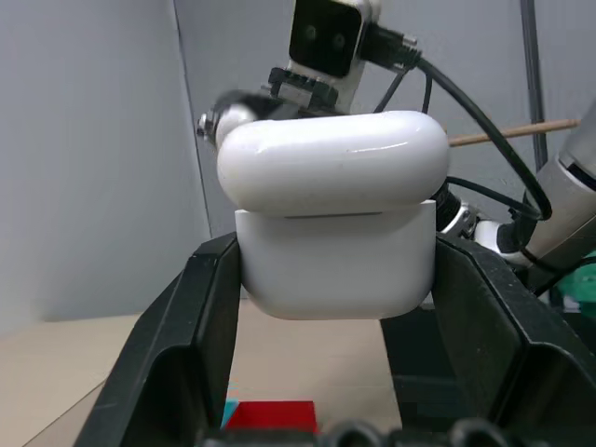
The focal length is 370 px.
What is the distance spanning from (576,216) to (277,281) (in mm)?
273

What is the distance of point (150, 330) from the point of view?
0.206 feet

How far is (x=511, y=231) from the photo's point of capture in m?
0.320

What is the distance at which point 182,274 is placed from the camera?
0.077 metres

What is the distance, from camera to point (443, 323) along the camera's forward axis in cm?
8.9

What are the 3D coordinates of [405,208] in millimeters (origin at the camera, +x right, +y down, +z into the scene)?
(24, -4, 81)

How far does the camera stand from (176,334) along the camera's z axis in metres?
0.062

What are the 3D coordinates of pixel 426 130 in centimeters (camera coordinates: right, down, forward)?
(2.6, -1.9, 7.4)

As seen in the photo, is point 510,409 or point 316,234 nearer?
point 510,409

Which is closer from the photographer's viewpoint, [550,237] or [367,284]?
[367,284]

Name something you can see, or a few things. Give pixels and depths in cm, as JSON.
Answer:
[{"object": "lid-open white case", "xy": [334, 212], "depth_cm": 8.2}]

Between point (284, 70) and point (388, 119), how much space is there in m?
0.158

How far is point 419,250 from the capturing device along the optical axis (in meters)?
0.087

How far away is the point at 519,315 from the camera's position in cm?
6.2

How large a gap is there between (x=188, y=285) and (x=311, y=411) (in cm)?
28.1

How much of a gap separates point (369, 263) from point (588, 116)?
0.269 m

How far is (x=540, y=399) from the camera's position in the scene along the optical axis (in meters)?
0.060
